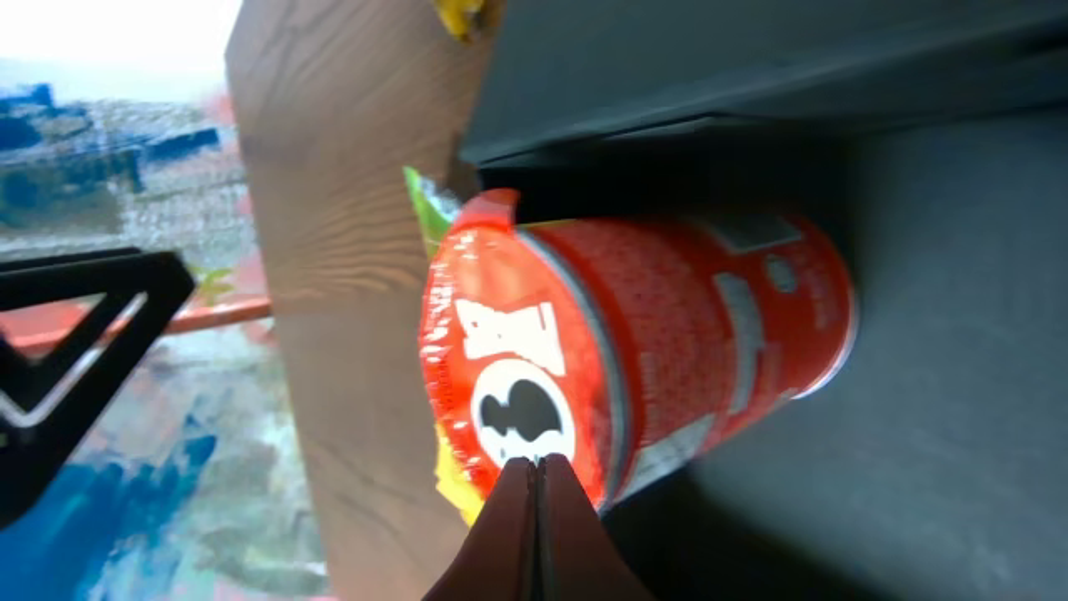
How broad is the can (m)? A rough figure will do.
around 0.06 m
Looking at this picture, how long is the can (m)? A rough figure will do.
around 0.12 m
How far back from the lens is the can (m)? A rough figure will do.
around 0.10 m
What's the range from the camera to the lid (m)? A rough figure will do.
around 0.12 m
